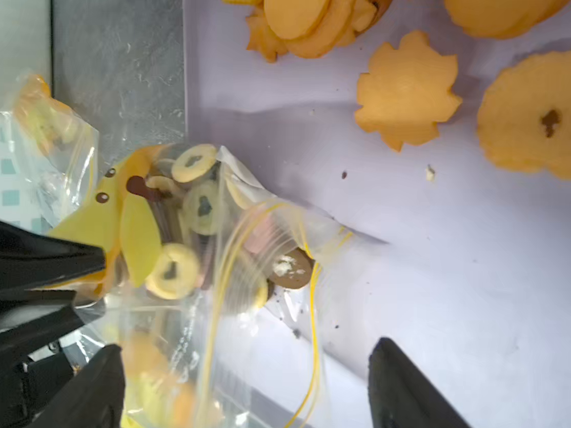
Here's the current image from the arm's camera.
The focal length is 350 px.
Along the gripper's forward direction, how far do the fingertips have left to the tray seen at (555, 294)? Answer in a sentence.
The gripper's remaining advance to be level with the tray seen at (555, 294) is 3.1 cm.
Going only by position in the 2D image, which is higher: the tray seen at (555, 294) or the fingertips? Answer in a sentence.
In the 2D image, the tray seen at (555, 294) appears higher than the fingertips.
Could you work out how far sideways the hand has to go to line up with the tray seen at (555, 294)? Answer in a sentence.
To line the gripper up with the tray seen at (555, 294), it needs to move 11.2 cm right.
